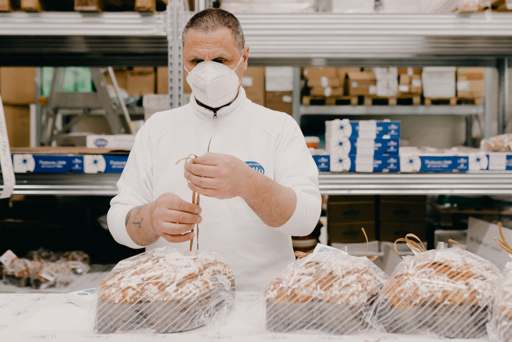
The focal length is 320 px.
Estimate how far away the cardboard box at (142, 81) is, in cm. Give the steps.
Edges: (126, 81), (154, 81)
Real size ≈ 23.5 cm
Size in the image = 154 - 126 = 28 px
Distance = focal length × real size / size in the image = 320 × 23.5 / 28 = 268.6 cm
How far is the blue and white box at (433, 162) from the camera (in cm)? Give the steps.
Edges: (399, 163), (468, 163)
Real size ≈ 33.5 cm
Size in the image = 468 - 399 = 69 px
Distance = focal length × real size / size in the image = 320 × 33.5 / 69 = 155.4 cm
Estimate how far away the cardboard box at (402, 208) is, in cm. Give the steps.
Edges: (379, 208), (426, 208)
Real size ≈ 32.1 cm
Size in the image = 426 - 379 = 47 px
Distance = focal length × real size / size in the image = 320 × 32.1 / 47 = 218.6 cm
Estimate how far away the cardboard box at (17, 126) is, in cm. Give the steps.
Edges: (16, 105), (16, 147)
Real size ≈ 31.7 cm
Size in the image = 147 - 105 = 42 px
Distance = focal length × real size / size in the image = 320 × 31.7 / 42 = 241.5 cm
